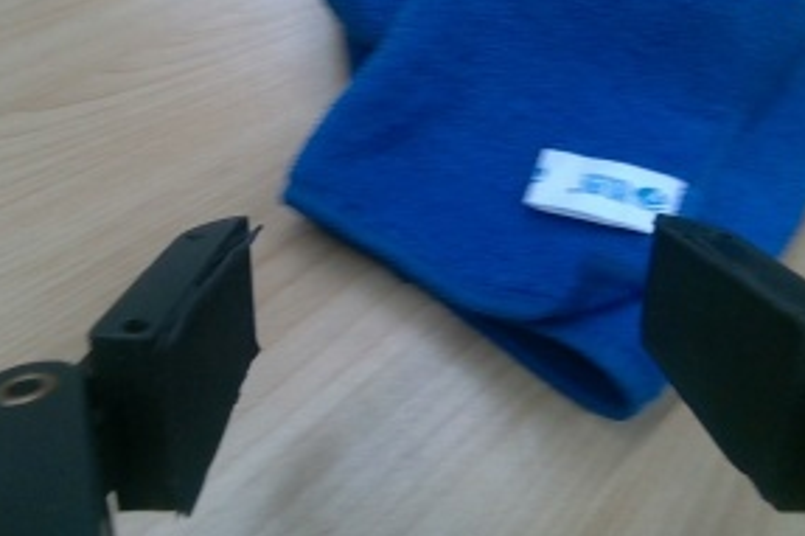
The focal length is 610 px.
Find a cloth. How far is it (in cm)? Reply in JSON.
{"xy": [573, 124], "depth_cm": 16.7}
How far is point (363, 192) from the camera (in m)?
0.162
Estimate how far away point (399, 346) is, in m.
0.153
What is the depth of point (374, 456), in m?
0.137
